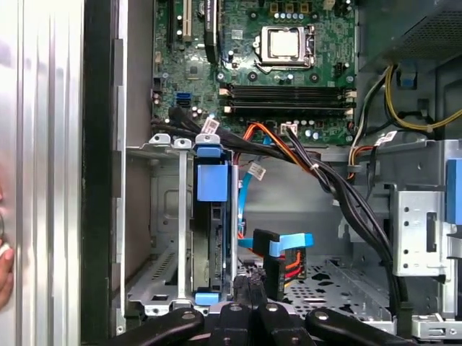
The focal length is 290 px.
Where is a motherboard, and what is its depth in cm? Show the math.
Pixel: (238, 63)
Opposite edges: (154, 72), (354, 72)
Size in the image = 354 - 154 = 200 px
Physical size ≈ 24.4 cm
Depth = focal length * physical size / size in the image = 290 * 24.4 / 200 = 35.4 cm
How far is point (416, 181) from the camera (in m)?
0.23
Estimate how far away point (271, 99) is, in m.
0.34
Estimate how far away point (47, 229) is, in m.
0.36
